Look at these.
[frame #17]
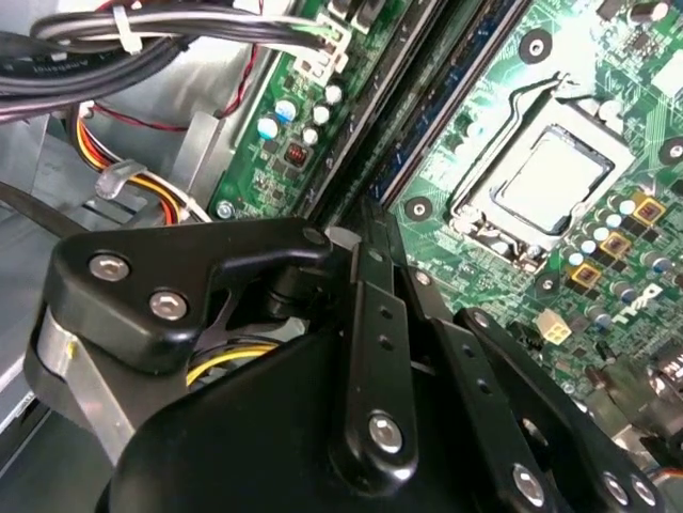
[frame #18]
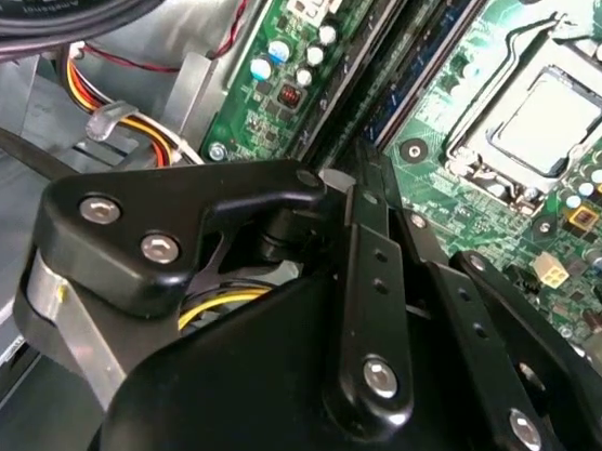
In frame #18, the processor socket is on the right.
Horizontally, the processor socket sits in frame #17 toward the right.
